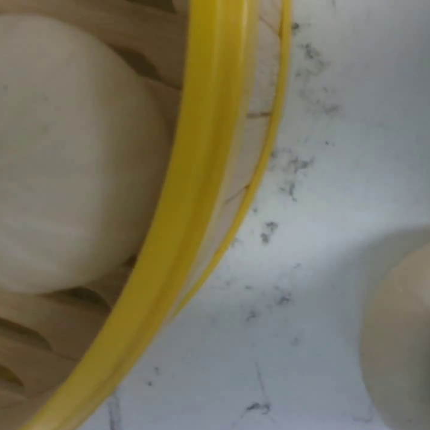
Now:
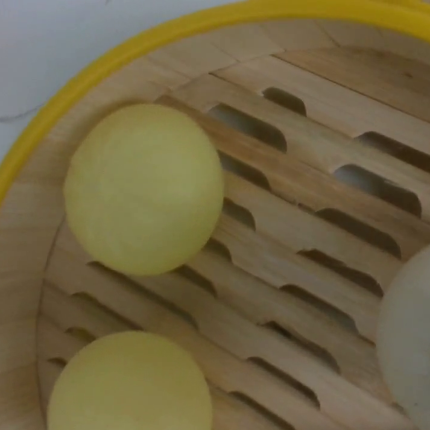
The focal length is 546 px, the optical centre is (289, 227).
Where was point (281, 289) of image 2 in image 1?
out of view
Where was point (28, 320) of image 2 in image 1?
out of view
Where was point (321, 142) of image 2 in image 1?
out of view
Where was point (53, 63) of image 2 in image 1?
out of view
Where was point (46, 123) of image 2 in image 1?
out of view
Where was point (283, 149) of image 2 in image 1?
out of view
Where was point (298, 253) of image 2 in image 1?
out of view
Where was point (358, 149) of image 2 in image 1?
out of view
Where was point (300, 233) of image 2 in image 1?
out of view
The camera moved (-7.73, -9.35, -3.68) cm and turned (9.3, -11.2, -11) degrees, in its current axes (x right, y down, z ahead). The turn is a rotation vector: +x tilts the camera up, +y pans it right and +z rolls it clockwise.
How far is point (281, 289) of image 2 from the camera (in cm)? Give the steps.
Same point in image 1: out of view, so can't triangulate
Depth by eye ~ 18.7 cm
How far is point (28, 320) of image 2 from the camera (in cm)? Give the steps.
Same point in image 1: out of view, so can't triangulate
Depth by eye ~ 21.2 cm
